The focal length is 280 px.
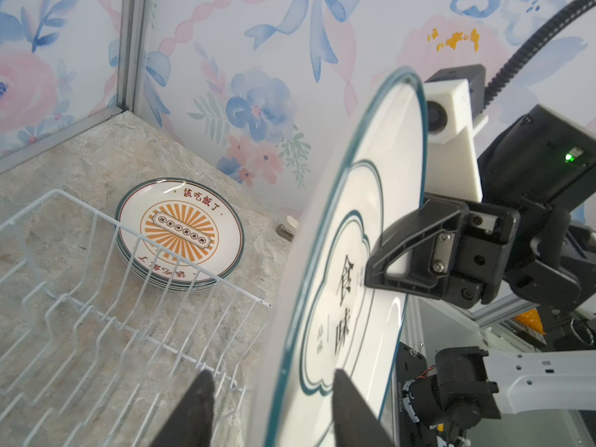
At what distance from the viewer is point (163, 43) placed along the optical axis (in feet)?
1.764

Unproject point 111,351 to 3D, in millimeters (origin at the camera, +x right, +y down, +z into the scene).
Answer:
(-228, 145, 315)

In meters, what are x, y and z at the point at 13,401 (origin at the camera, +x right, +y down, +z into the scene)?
(-0.281, 0.164, 0.245)

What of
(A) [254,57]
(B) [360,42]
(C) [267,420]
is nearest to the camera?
(C) [267,420]

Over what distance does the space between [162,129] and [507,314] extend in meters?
0.949

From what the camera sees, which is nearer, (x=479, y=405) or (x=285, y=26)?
(x=479, y=405)

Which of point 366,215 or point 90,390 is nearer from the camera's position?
point 366,215

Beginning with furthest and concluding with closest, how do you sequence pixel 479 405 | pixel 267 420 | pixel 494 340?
pixel 494 340, pixel 479 405, pixel 267 420

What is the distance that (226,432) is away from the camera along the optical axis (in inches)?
13.03

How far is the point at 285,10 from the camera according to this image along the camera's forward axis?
471mm

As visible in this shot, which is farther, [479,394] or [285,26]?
[285,26]

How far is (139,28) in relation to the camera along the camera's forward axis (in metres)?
0.513

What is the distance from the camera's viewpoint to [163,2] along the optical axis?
497mm

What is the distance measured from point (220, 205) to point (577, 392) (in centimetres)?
54.1

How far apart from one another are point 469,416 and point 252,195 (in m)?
0.506

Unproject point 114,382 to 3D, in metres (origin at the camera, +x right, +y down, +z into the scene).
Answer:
(-0.213, 0.172, 0.300)

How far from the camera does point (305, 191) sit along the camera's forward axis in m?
0.665

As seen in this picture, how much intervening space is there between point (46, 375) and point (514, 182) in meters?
0.479

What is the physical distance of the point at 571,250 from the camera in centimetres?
26.8

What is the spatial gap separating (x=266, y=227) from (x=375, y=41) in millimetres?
364

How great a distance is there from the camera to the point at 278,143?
24.00 inches

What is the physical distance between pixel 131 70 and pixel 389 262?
2.115 ft

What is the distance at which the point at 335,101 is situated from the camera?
537 millimetres
